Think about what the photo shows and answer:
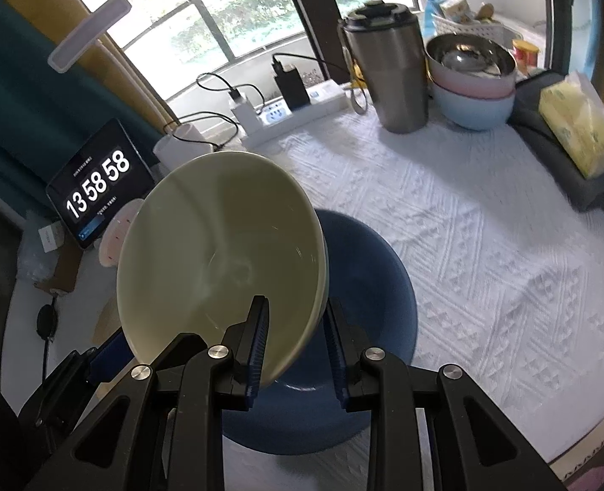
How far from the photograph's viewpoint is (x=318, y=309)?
9.3 centimetres

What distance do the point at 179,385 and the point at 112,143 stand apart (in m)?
0.509

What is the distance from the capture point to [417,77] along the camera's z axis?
231 mm

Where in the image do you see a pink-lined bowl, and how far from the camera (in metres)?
(119, 229), 0.361 metres

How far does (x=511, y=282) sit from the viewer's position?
0.572ft

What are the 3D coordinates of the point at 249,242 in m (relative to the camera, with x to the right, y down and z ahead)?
(-0.033, -0.002, 0.162)

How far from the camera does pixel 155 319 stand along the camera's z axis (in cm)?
13.2

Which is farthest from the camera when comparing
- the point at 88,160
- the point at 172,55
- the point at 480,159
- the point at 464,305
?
the point at 172,55

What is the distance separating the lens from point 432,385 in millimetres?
67

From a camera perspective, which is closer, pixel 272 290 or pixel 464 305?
pixel 272 290

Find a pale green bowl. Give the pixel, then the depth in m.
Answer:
(213, 246), 0.163 m

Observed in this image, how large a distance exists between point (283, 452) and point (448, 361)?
0.468 ft

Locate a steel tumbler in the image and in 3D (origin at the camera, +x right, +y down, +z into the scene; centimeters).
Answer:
(391, 73), at (10.2, -19.1, 23.2)

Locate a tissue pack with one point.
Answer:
[580,128]

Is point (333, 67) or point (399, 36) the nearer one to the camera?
point (399, 36)

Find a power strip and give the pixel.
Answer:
(299, 110)

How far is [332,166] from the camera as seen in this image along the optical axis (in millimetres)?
319

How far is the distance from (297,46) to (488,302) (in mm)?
1930

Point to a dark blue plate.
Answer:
(374,275)

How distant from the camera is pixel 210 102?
1.624m

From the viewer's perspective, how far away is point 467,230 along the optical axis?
215 mm

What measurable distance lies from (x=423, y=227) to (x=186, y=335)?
224 millimetres

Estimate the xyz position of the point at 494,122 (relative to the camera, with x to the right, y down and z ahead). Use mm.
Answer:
(236, -146, 226)
